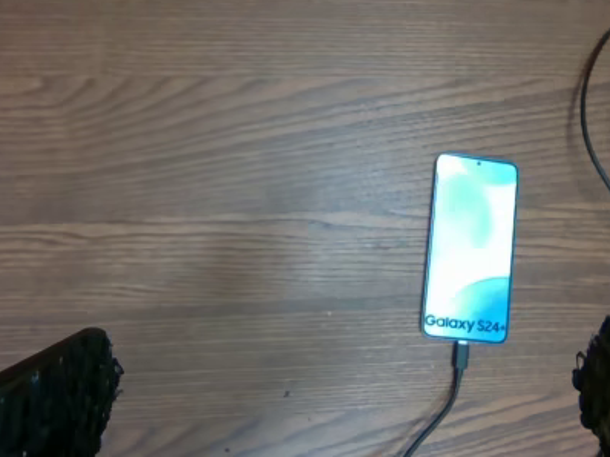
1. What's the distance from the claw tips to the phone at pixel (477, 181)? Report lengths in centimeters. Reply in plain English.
The distance from the fingertips to the phone is 36.3 cm.
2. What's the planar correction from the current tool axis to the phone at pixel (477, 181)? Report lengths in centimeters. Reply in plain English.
To line the gripper up with the phone at pixel (477, 181) in its own frame, it should move 10.5 cm right and 12.2 cm down.
